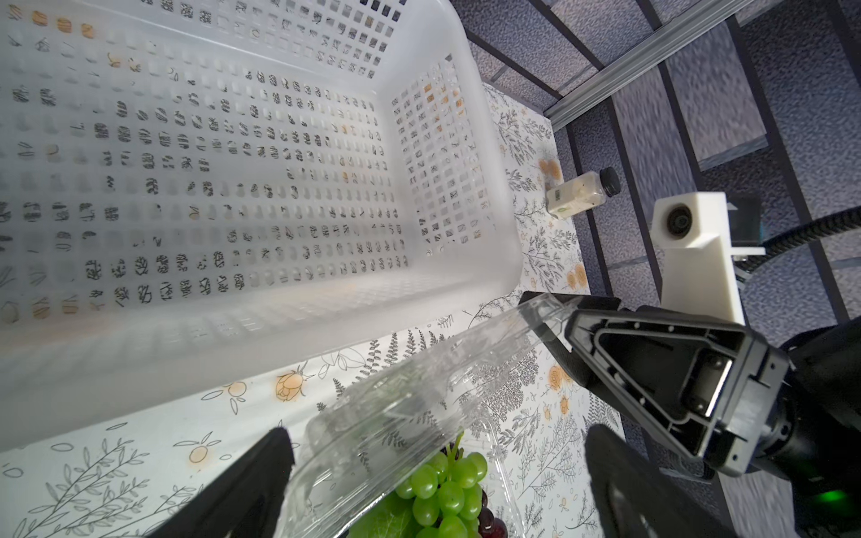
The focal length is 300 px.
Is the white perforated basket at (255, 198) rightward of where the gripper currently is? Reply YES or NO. NO
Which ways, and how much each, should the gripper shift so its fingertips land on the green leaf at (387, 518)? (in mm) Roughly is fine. left: 31; down: 141; forward: 46
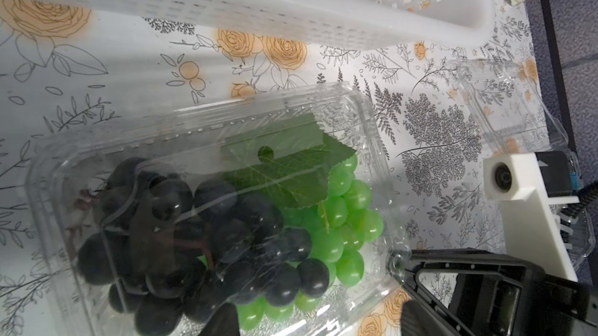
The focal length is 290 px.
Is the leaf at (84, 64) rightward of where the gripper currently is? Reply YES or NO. NO
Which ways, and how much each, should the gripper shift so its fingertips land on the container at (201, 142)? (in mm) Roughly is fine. left: 77; up: 5; forward: 114
